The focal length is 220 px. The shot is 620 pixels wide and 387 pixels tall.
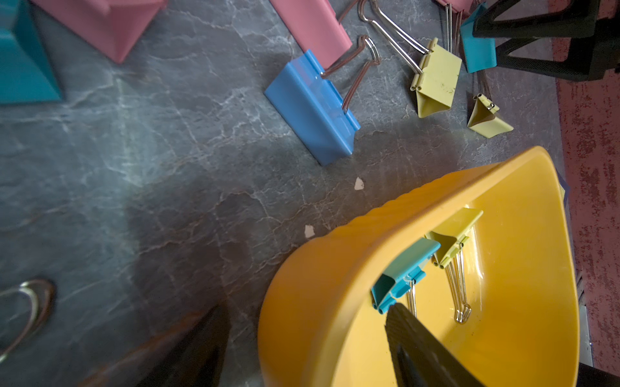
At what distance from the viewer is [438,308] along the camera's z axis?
0.182m

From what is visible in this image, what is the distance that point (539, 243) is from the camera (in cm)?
17.5

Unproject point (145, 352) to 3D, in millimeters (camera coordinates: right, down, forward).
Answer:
(-63, 58, 83)

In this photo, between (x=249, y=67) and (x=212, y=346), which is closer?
(x=212, y=346)

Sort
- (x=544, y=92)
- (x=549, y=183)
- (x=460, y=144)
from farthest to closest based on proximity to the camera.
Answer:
(x=544, y=92) → (x=460, y=144) → (x=549, y=183)

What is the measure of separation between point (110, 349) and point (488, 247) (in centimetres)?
27.4

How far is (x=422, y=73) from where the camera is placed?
17.3cm

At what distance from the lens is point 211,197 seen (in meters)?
0.099

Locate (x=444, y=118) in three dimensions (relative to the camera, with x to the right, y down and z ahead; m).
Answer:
(0.134, -0.067, 0.214)

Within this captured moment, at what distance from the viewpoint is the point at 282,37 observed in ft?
0.404

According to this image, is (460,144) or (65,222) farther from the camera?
(460,144)

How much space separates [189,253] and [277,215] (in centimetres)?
4.3

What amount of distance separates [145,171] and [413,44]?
0.215 metres

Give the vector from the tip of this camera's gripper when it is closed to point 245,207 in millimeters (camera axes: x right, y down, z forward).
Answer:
(-31, -43, 12)

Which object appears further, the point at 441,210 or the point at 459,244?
the point at 459,244

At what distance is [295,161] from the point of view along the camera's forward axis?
123 mm

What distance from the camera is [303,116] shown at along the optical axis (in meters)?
0.112

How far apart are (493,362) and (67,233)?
28.6cm

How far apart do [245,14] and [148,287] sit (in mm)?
128

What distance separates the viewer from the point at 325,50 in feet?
0.416

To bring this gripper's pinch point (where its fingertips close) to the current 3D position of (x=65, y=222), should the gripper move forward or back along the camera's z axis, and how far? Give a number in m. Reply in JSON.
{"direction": "back", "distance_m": 0.021}

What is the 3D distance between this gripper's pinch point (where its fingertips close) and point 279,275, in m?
0.021

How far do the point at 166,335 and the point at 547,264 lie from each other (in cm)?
26.3

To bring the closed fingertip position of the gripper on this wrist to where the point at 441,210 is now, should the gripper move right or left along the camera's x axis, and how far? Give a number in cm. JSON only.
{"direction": "right", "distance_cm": 4.5}

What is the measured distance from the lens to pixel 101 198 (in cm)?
8.0

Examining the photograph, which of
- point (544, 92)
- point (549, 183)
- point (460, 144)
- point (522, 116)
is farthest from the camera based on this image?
point (544, 92)

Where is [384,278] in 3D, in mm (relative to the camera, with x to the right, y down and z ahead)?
(46, 49, 131)
